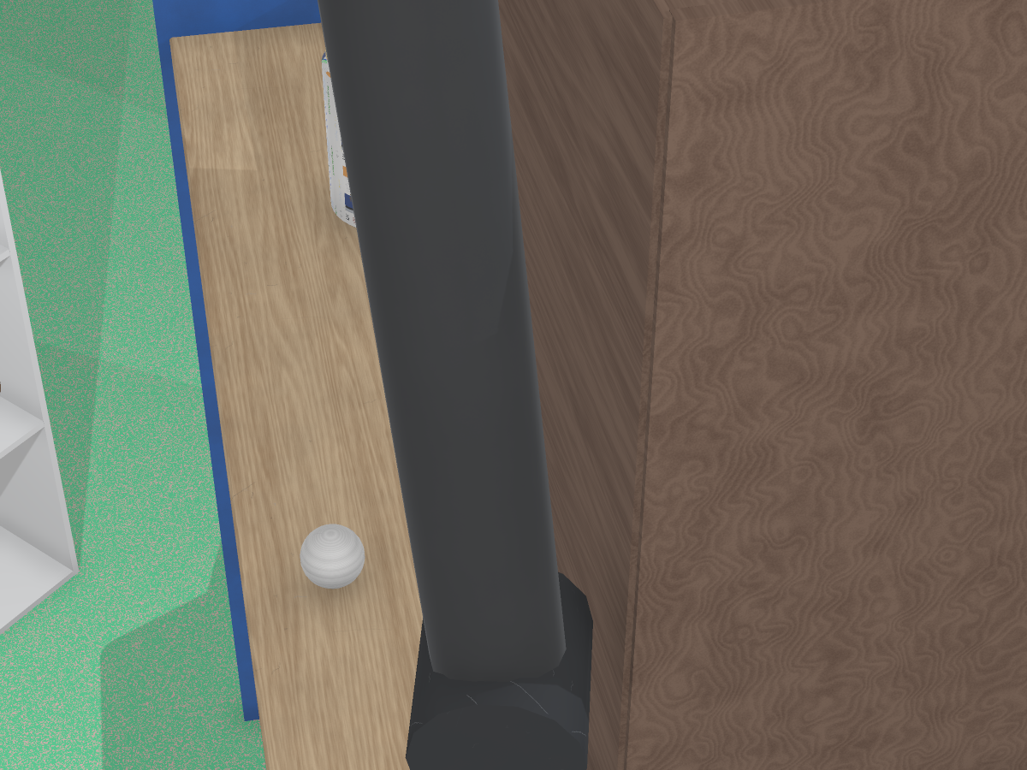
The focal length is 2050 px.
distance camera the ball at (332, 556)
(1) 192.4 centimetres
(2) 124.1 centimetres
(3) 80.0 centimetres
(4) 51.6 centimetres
(2)
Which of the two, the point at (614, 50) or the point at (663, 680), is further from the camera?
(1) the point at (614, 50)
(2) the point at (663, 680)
(2)
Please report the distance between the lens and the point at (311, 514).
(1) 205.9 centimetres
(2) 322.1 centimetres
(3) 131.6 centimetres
(3)
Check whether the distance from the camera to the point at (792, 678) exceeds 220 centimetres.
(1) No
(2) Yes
(1)
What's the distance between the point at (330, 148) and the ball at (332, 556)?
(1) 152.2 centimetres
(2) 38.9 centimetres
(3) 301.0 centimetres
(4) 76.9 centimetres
(2)
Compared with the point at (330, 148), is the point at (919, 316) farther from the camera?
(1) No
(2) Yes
(1)
